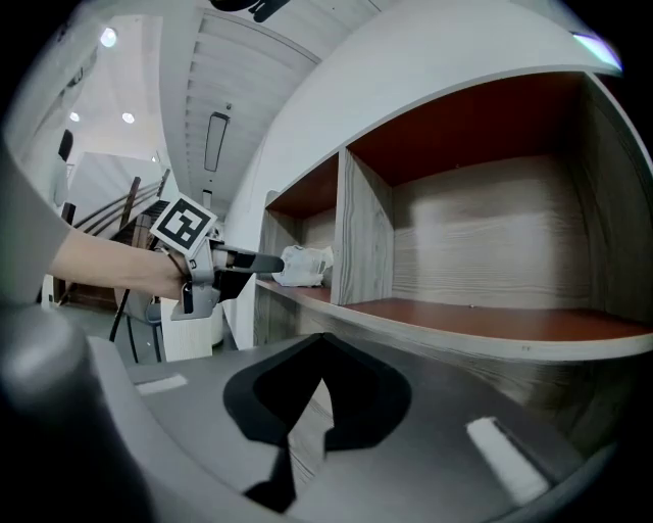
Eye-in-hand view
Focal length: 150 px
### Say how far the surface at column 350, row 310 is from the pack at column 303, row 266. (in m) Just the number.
0.178

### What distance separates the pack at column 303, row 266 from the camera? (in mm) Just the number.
308

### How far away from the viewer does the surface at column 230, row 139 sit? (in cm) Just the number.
166.4

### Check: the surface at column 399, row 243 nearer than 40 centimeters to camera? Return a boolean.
True

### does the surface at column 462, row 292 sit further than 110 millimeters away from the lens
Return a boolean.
True

